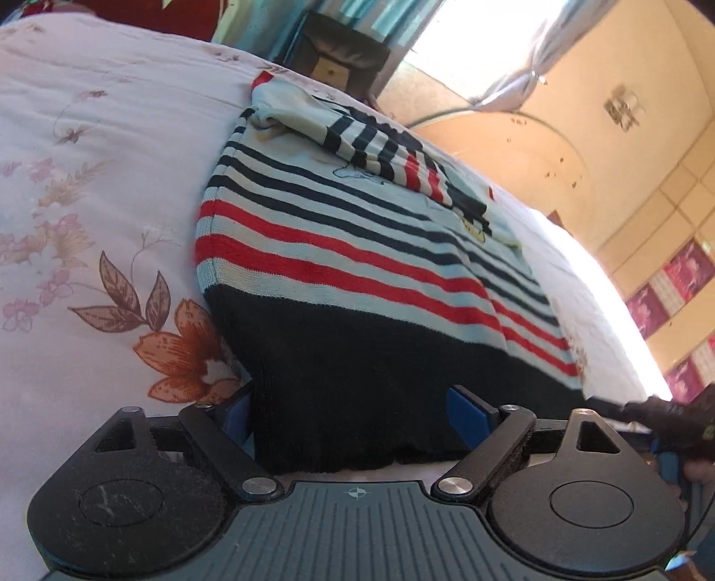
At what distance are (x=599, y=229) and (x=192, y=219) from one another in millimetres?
3210

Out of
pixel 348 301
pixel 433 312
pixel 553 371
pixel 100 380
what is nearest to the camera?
pixel 100 380

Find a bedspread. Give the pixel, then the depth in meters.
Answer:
(89, 179), 0.166 meters

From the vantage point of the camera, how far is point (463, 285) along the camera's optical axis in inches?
11.96

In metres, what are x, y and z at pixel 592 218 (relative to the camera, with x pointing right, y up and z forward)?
(1.999, 0.792, 2.238)

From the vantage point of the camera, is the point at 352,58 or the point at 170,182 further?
the point at 352,58

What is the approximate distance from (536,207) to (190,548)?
263.2 centimetres

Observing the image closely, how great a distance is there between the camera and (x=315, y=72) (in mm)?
1203

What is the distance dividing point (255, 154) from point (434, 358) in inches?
9.45

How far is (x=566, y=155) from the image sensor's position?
180.9 centimetres

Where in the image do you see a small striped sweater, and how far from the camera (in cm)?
(340,250), 25.4 cm

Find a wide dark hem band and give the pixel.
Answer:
(357,379)

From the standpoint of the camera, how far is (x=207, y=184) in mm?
227

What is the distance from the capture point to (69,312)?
0.121 m

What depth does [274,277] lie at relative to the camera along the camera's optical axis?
0.202 metres

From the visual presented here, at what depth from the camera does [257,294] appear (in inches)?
7.35

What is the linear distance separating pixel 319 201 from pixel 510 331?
228mm

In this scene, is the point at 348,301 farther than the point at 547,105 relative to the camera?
No

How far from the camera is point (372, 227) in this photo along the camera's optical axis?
0.983 feet

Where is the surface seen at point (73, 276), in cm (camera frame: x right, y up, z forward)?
(-15.0, 1.9, 13.0)
